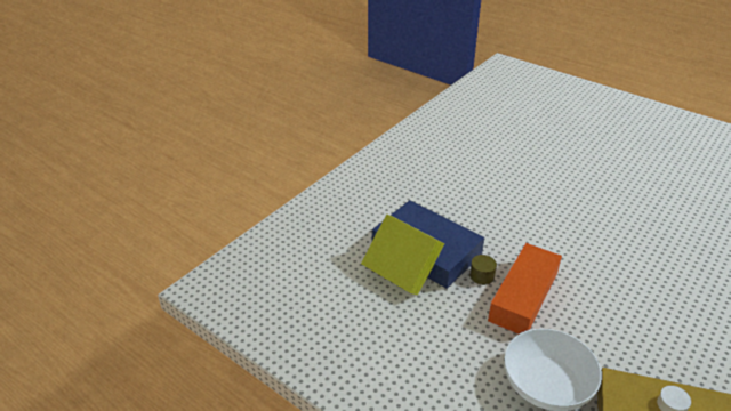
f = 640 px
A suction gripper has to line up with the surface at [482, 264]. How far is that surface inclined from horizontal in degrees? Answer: 1°
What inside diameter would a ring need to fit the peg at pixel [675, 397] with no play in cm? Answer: 2.9 cm
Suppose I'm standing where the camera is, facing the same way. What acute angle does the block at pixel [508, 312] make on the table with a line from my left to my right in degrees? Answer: 60°
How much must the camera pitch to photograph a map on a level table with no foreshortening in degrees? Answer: 51°
